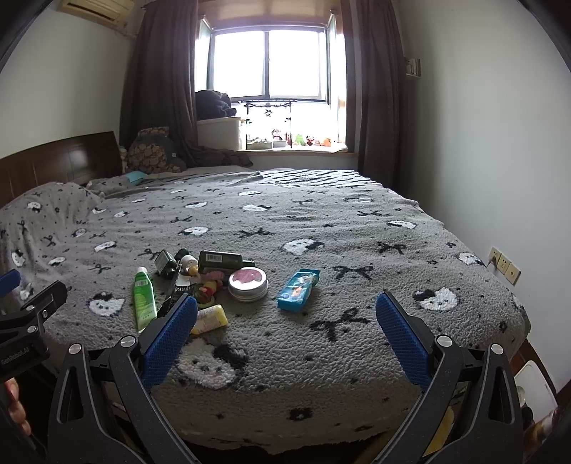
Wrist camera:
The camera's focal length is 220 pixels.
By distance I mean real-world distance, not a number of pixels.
measured distance the spot at (443, 175) to the spot at (394, 390) ... 161.5cm
depth to the blue packet ... 34.7cm
camera depth of the spot at (167, 322) ... 8.2cm
